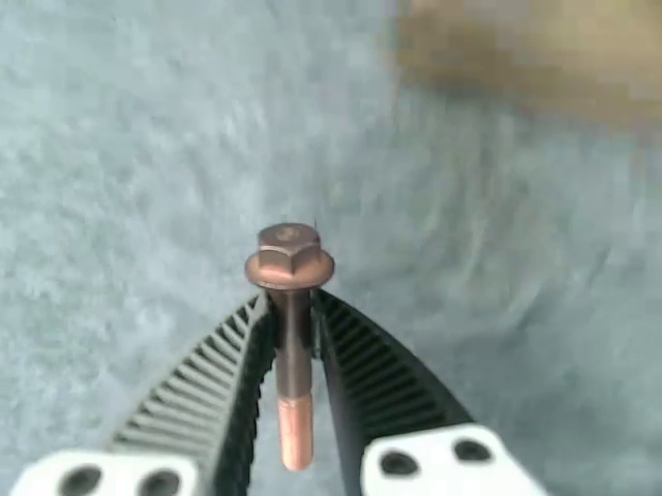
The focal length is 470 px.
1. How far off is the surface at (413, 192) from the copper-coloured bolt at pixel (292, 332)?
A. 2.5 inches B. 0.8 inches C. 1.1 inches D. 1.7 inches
A
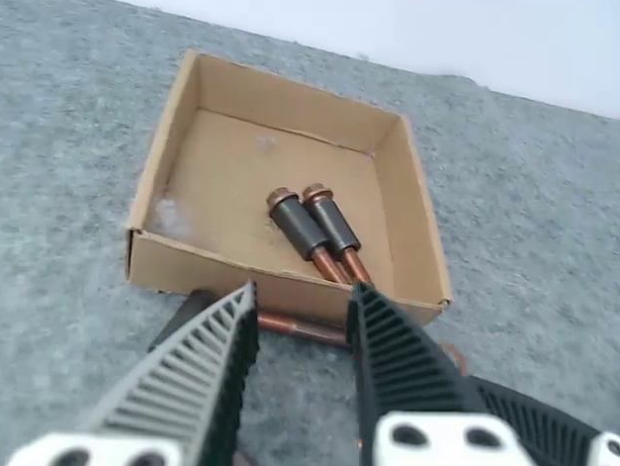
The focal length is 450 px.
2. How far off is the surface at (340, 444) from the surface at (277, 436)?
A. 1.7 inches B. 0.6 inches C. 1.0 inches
C
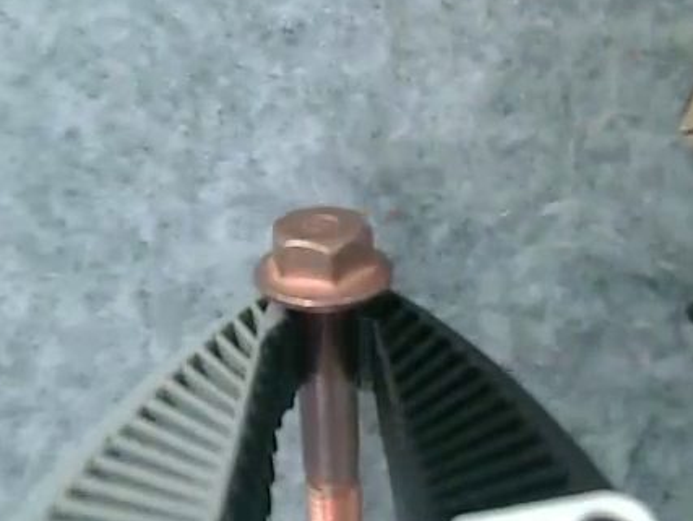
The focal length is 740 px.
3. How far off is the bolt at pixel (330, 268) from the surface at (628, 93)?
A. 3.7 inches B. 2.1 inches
A
